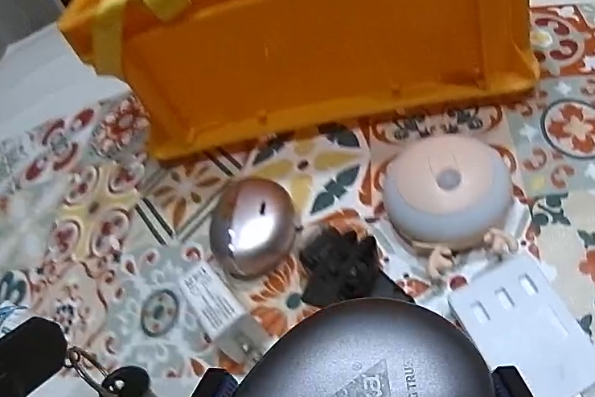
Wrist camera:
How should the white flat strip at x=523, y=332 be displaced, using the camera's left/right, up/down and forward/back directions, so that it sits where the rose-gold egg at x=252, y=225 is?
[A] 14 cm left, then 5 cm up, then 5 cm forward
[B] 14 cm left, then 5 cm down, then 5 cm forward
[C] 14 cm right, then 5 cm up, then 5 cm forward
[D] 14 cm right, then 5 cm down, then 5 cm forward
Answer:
[A]
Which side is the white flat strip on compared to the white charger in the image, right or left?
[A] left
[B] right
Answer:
[B]
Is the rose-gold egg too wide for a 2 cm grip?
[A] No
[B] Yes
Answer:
[B]
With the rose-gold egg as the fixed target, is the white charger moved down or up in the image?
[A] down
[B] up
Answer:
[B]
